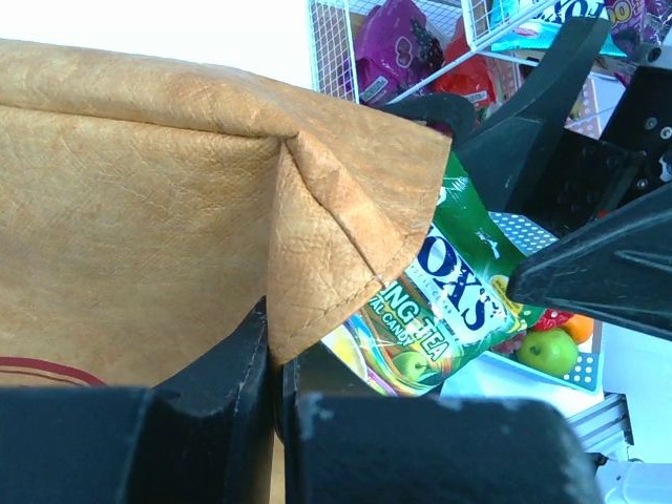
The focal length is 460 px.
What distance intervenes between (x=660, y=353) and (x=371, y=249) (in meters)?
0.92

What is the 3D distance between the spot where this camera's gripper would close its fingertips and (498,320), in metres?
0.08

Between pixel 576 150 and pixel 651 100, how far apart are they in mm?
35

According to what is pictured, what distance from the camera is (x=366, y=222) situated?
11.1 cm

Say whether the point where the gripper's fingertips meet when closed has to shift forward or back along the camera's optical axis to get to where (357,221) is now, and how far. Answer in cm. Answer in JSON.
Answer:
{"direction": "back", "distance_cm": 3.8}

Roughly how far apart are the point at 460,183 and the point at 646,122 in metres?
0.12

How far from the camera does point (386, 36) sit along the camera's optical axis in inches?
22.07

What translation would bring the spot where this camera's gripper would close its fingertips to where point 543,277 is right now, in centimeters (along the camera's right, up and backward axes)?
(8.6, 1.0, -0.7)

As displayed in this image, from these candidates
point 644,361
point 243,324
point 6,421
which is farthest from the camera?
point 644,361

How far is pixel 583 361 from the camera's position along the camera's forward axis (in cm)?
72.5

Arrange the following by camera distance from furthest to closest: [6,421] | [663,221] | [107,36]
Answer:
[107,36] → [663,221] → [6,421]

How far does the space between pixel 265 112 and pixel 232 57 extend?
0.46 meters

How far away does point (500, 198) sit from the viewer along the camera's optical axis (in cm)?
24.8

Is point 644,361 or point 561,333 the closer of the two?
point 561,333

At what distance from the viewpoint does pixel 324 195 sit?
4.41 inches

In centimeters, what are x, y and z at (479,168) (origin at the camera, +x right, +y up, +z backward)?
(7.1, 4.1, -23.3)

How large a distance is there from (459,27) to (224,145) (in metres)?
0.56

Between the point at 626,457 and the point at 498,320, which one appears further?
the point at 626,457

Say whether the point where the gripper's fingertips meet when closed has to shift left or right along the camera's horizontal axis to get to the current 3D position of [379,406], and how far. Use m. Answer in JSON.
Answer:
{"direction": "right", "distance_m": 0.021}

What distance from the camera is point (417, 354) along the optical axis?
0.547 feet

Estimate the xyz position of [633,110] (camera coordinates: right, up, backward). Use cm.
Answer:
(13.9, 6.6, -22.4)

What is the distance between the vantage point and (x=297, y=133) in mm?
124

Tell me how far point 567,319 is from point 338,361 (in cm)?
67.6

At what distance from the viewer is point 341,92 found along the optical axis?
54.6 cm

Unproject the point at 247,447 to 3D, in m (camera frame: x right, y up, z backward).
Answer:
(-0.014, -0.031, -0.071)

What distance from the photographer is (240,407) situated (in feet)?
0.22

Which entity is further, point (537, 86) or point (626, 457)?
point (626, 457)
